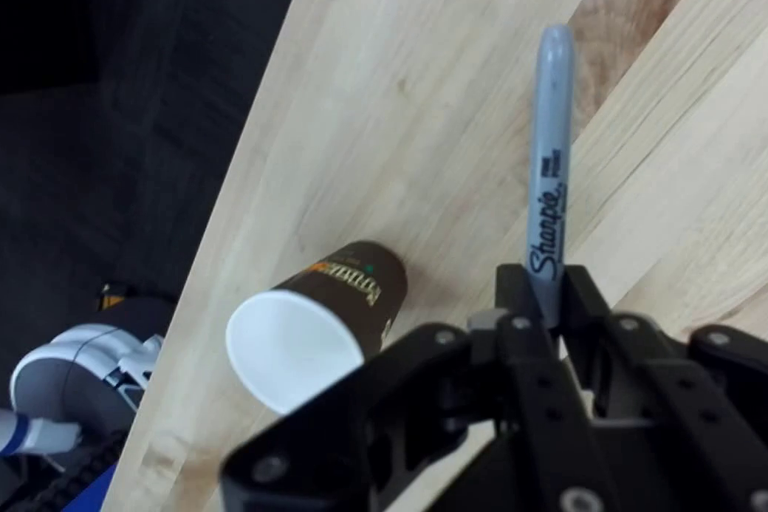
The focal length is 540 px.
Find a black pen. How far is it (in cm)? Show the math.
Location: (550, 157)
Opposite edges: (529, 175), (567, 177)
Size in pixels = sqrt((567 - 529)^2 + (177 - 175)^2) = 38 px
Actual size: about 1.1 cm
Distance = focal length * actual size / size in pixels = 540 * 1.1 / 38 = 15.6 cm
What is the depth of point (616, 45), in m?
0.297
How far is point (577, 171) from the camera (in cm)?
32.9
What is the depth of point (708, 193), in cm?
31.3
